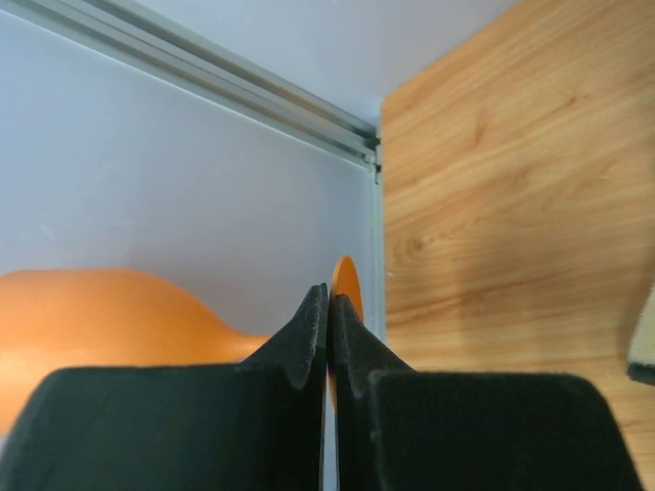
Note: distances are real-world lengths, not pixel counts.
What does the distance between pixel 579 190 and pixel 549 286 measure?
55 millimetres

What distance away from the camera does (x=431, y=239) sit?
29.0cm

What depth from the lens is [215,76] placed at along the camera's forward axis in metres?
0.319

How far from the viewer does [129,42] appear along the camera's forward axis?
0.283m

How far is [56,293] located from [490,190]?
246mm

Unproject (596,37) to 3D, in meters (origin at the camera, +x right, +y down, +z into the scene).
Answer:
(0.149, -0.120, 0.224)

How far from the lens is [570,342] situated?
202 millimetres

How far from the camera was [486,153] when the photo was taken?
0.267 meters

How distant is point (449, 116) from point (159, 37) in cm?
22.4

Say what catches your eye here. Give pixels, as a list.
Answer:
- orange glass (102,317)

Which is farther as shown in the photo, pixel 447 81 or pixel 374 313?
pixel 374 313

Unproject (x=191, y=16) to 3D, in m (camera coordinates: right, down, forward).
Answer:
(-0.104, -0.171, 0.291)

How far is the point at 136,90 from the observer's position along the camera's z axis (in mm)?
293

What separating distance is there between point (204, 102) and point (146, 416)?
33.5cm

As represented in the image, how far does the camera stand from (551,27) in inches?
9.77

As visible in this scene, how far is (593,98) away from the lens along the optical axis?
21.9 cm

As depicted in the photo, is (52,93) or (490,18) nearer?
(52,93)

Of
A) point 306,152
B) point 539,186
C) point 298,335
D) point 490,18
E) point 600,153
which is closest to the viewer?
point 298,335
